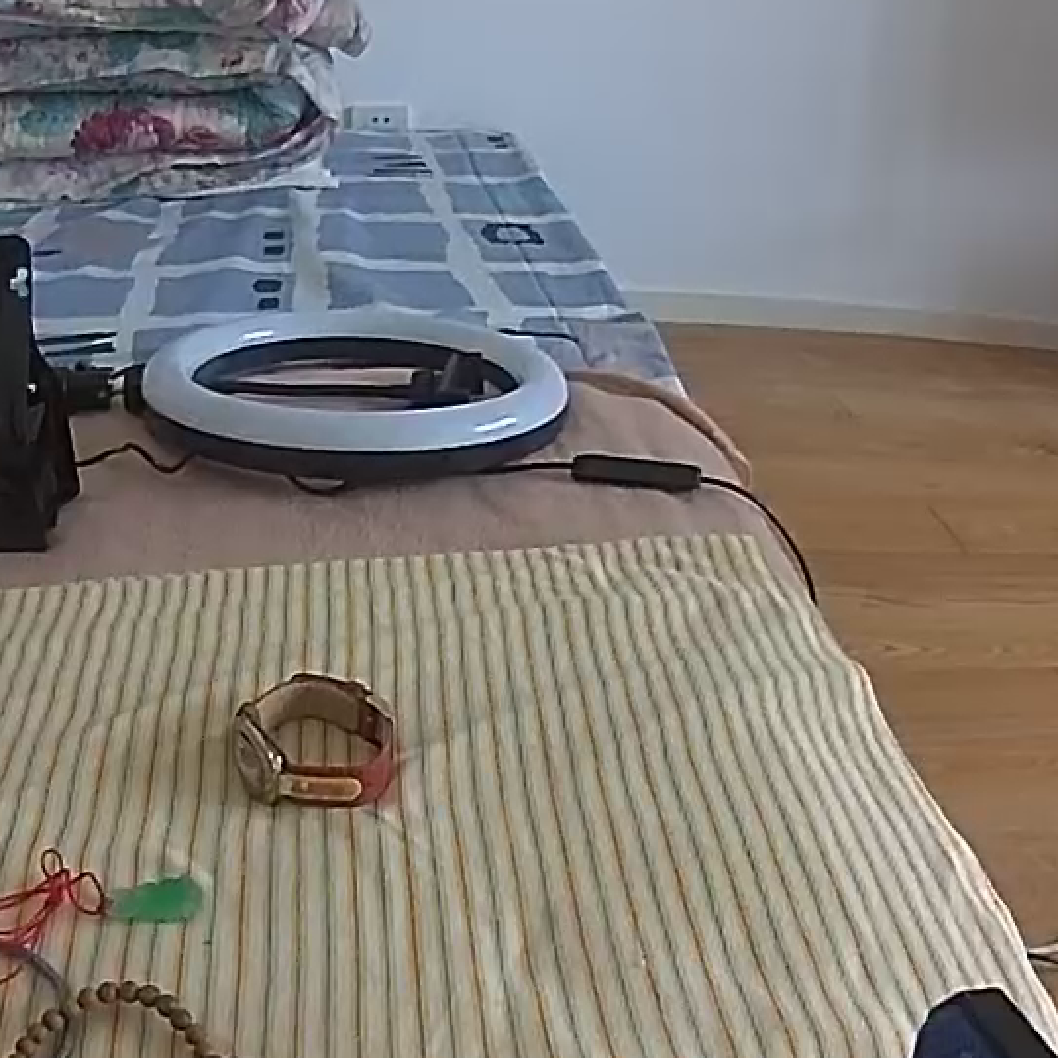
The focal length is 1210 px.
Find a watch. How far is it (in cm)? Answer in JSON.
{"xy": [318, 744], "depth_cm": 45.7}
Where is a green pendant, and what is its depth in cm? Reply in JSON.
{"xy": [161, 898], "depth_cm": 38.4}
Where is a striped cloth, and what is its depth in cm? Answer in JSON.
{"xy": [550, 1035], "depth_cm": 34.5}
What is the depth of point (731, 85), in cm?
167.5
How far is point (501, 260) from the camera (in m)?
1.081
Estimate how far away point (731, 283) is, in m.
1.859
